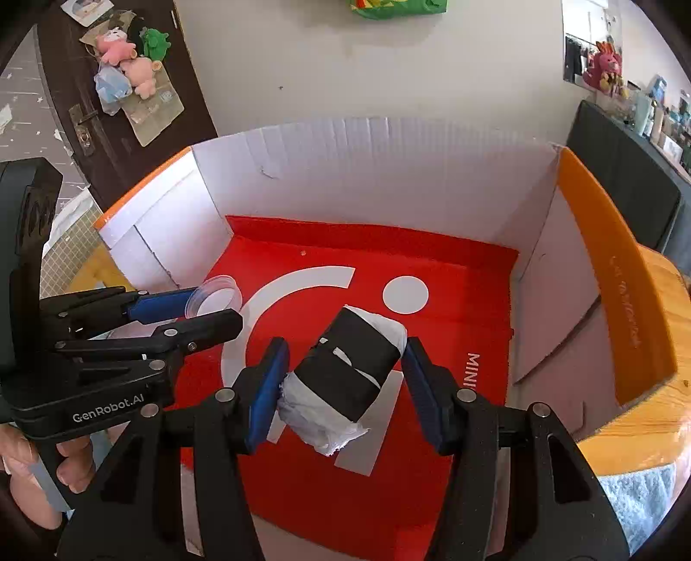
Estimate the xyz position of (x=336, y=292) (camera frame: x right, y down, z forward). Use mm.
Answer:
(-5, 11, 190)

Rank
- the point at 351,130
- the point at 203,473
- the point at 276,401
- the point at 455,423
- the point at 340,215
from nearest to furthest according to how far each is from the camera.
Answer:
the point at 203,473
the point at 455,423
the point at 276,401
the point at 351,130
the point at 340,215

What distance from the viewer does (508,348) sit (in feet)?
0.454

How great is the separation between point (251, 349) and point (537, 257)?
20.0cm

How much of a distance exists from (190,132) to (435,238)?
57.68 inches

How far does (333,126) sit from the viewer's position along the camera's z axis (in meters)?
0.143

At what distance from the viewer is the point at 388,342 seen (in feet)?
0.355

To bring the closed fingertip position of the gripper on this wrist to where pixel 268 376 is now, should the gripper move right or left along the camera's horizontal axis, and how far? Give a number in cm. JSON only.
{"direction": "left", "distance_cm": 2.7}

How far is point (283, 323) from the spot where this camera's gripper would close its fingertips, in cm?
6.7

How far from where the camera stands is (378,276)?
19.1 centimetres

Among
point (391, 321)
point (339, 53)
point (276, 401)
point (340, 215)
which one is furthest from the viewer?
point (339, 53)

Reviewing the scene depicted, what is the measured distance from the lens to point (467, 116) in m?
0.844

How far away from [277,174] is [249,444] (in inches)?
6.89

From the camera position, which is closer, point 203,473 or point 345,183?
point 203,473

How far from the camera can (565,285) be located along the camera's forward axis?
0.095 metres

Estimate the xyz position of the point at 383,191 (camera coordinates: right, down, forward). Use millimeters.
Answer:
(26, -55, 164)

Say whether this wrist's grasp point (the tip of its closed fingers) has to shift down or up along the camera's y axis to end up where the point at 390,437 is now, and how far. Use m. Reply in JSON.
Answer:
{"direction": "down", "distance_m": 0.047}

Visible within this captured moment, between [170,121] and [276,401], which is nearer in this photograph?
[276,401]

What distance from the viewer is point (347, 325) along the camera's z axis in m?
0.111

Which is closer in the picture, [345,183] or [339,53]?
[345,183]

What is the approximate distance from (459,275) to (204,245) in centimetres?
21.8

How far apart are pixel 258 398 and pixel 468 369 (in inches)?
4.64

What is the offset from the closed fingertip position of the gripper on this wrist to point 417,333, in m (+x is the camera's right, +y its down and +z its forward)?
(0.045, -0.002, 0.029)

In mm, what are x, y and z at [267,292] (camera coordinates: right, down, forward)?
(-59, 11, 201)

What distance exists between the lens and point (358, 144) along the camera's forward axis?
0.480 ft

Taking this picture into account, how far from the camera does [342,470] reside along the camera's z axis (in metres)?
0.112

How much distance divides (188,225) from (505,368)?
0.861 feet
